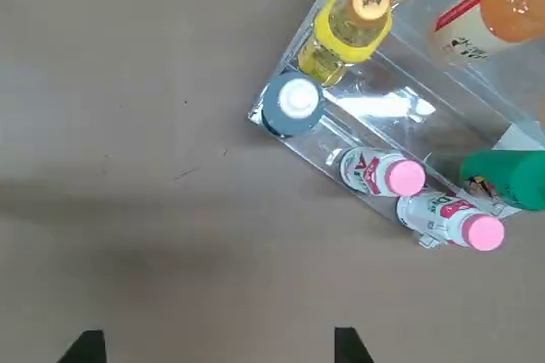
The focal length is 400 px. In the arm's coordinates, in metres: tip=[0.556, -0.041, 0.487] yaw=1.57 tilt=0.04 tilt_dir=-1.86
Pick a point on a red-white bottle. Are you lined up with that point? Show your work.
Red-white bottle: at (522, 3)
Spot straight below the gripper: (252, 196)
Error right in the image ≈ 0.207 m
Error up in the image ≈ 0.177 m
Image right, in the arm's axes = (cos(yaw), sin(yaw)) = (cos(1.57), sin(1.57)) = (0.001, 1.000)
Image up, in the arm's axes = (-sin(yaw), cos(yaw)) = (-1.000, 0.001)
Move = error right * image right + error up * image up = 0.207 * (0.001, 1.000) + 0.177 * (-1.000, 0.001) = (-0.177, 0.207) m
New position = tip + move = (0.556, -0.041) + (-0.177, 0.207) = (0.379, 0.166) m
Distance to move = sqrt((-0.177)^2 + 0.207^2) = 0.272 m
Lined up (within 0.02 m)? 0.272 >= 0.02, so no
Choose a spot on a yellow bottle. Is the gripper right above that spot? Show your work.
Yellow bottle: at (353, 22)
Spot straight below the gripper: (252, 196)
Error right in the image ≈ 0.090 m
Error up in the image ≈ 0.174 m
Image right, in the arm's axes = (cos(yaw), sin(yaw)) = (cos(1.57), sin(1.57)) = (0.001, 1.000)
Image up, in the arm's axes = (-sin(yaw), cos(yaw)) = (-1.000, 0.001)
Move = error right * image right + error up * image up = 0.090 * (0.001, 1.000) + 0.174 * (-1.000, 0.001) = (-0.174, 0.090) m
New position = tip + move = (0.556, -0.041) + (-0.174, 0.090) = (0.382, 0.049) m
Distance to move = sqrt((-0.174)^2 + 0.090^2) = 0.196 m
Lined up (within 0.02 m)? 0.196 >= 0.02, so no
